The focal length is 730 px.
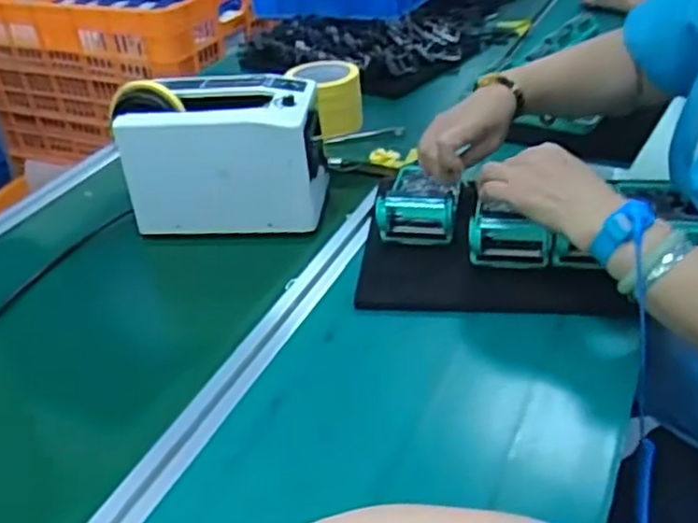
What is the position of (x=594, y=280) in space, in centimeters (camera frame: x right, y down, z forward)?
(23.6, 1.8, 70.3)

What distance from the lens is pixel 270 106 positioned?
0.820 meters

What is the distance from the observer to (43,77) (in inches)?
68.07

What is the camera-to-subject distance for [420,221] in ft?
2.529

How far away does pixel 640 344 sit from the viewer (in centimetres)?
63.9

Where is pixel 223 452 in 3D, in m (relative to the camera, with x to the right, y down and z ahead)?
(-0.100, 0.153, 0.583)

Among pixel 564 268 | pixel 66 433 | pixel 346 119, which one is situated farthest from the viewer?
pixel 346 119

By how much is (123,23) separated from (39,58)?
271 mm

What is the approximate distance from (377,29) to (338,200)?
468 millimetres

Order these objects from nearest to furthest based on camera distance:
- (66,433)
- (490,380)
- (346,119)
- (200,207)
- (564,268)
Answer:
(490,380), (564,268), (200,207), (66,433), (346,119)

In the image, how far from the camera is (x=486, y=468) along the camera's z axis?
1.879ft

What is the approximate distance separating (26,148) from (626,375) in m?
1.689

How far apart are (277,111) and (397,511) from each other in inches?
22.32

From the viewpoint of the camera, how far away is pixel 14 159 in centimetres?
191.3

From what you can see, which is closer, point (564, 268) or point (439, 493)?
point (439, 493)

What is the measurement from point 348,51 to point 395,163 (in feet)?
1.156

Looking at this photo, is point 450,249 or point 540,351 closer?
point 540,351

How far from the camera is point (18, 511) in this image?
911 millimetres

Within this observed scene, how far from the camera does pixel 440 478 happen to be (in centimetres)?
56.1

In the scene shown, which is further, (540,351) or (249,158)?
(249,158)

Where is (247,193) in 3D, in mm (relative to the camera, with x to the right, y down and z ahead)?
(-115, -76, 821)

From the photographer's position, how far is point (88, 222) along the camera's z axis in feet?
3.296

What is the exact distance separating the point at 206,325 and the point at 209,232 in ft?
0.559
